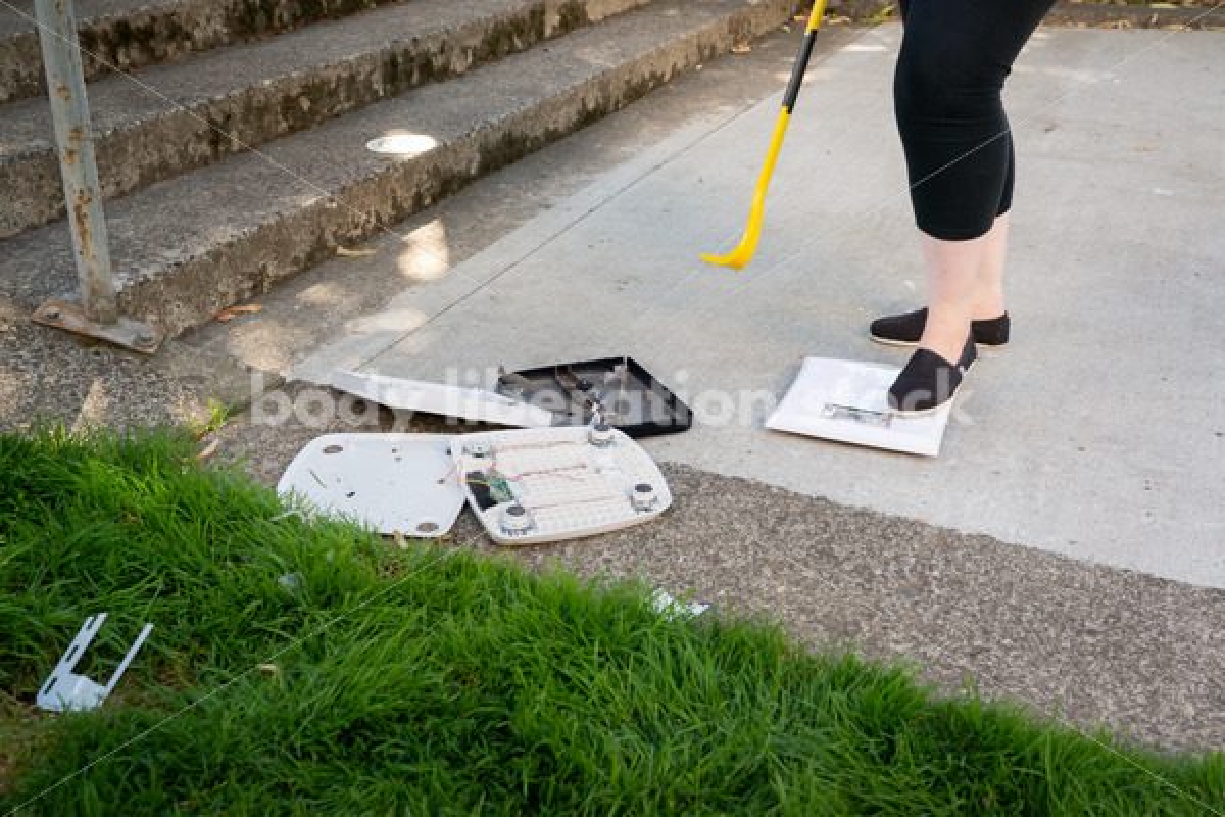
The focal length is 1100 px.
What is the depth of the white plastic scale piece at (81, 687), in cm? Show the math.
Edge pixels: (107, 614), (44, 710)
True size: about 17.9 cm
Apparent size = sqrt((107 - 44)^2 + (710 - 614)^2) = 115 px
Depth = focal length * true size / apparent size = 1100 * 17.9 / 115 = 171.2 cm
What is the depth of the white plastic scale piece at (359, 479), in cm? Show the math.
Edge pixels: (276, 487), (464, 493)
True size: about 39.0 cm
Apparent size = sqrt((464 - 276)^2 + (493 - 487)^2) = 188 px
Depth = focal length * true size / apparent size = 1100 * 39.0 / 188 = 228.2 cm
